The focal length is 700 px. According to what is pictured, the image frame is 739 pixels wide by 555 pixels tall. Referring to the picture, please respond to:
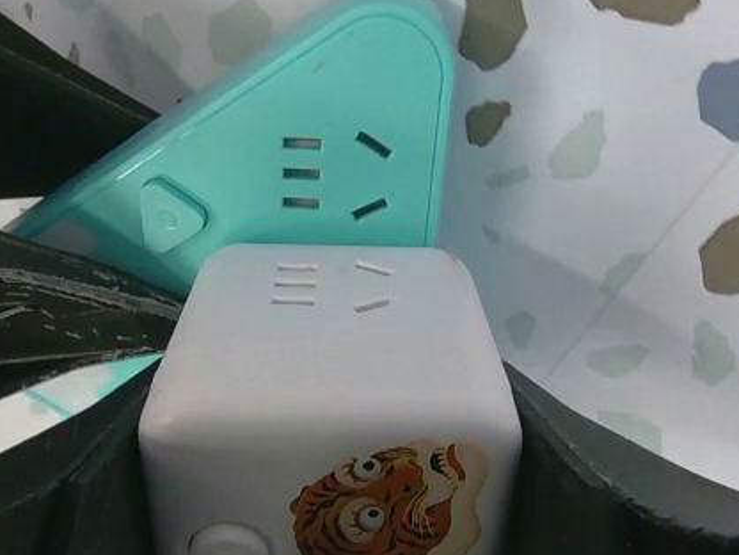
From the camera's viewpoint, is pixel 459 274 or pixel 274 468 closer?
pixel 274 468

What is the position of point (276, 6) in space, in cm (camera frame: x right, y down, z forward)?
(-2.3, -6.6, 17.1)

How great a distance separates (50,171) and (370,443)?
0.391 feet

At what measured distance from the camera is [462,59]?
157 mm

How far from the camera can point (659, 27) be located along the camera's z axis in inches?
5.44

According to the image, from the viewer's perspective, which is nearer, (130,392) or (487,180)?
(130,392)

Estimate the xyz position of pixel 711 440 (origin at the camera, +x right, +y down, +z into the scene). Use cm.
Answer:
(8.1, 3.9, 16.8)

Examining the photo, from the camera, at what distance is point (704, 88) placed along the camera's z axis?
5.48 inches

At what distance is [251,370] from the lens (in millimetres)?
105

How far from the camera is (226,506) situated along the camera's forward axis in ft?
0.332

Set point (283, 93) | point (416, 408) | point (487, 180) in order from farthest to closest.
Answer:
point (487, 180) → point (283, 93) → point (416, 408)

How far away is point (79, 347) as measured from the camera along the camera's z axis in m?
0.149

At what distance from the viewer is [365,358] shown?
10.8cm

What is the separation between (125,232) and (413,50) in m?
0.070

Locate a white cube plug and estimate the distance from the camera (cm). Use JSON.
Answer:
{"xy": [329, 418], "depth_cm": 9.7}

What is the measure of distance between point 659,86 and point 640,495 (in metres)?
0.095

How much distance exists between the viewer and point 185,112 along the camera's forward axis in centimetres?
13.9
